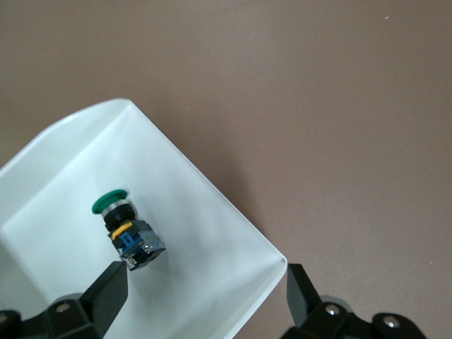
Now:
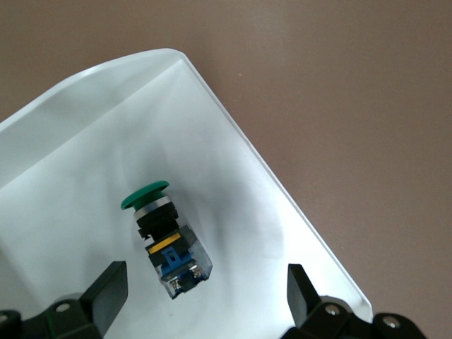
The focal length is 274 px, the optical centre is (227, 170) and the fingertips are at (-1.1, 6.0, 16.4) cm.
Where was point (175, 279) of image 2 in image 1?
[132, 256]
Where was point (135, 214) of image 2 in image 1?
[101, 214]
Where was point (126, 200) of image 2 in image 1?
[94, 205]
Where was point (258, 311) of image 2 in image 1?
[205, 280]
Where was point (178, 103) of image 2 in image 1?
[131, 136]
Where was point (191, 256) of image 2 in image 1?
[140, 237]
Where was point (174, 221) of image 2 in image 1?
[130, 216]
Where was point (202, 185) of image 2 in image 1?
[154, 191]
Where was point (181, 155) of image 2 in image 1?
[136, 171]
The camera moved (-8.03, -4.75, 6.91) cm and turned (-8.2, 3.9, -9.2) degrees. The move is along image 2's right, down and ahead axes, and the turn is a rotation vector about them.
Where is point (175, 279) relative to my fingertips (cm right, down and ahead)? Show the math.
Same point in image 1: (132, 256)
Lens distortion: small
With the camera's turn undone = (132, 256) rotated by (8.2, -3.9, 9.2) degrees = (104, 199)
Shift in y = 199 − 279 = -80 px
Pixels from centre = 199 − 170 = 29 px
Depth = (focal length × move down − pixels from centre × move ahead) ÷ shift = (274 × (-4.75) − 29 × 6.91) ÷ (-80) = (-1301.5 − 200.39) ÷ (-80) = -1501.89 ÷ (-80) = 18.8 cm
Right of the camera = (x − centre x) × depth ÷ focal length = (175 − 227) × 18.8 ÷ 274 = -3.6 cm
Down from the camera = (y − centre y) × depth ÷ focal length = (279 − 170) × 18.8 ÷ 274 = 7.5 cm
From the fingertips = (right, down, depth) − fingertips = (-3.6, 7.5, 18.8) − (-1.1, 6.0, 16.4) = (-2.5, 1.5, 2.4) cm
If I closed now, would that point be between the fingertips? no
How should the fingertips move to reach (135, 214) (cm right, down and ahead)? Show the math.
Same point in image 1: (101, 214)
Lens distortion: small
With the camera's turn undone = (101, 214) rotated by (8.2, -3.9, 9.2) degrees = (76, 153)
Shift in y = 153 − 214 = -61 px
Pixels from centre = 153 − 170 = -17 px
Depth = (focal length × move down − pixels from centre × move ahead) ÷ shift = (274 × (-4.75) − (-17) × 6.91) ÷ (-61) = (-1301.5 − (-117.47)) ÷ (-61) = -1184.03 ÷ (-61) = 19.4 cm
Right of the camera = (x − centre x) × depth ÷ focal length = (135 − 227) × 19.4 ÷ 274 = -6.5 cm
Down from the camera = (y − centre y) × depth ÷ focal length = (214 − 170) × 19.4 ÷ 274 = 3.1 cm
From the fingertips = (right, down, depth) − fingertips = (-6.5, 3.1, 19.4) − (-1.1, 6.0, 16.4) = (-5.4, -2.9, 3.0) cm
If I closed now, would that point be between the fingertips? no
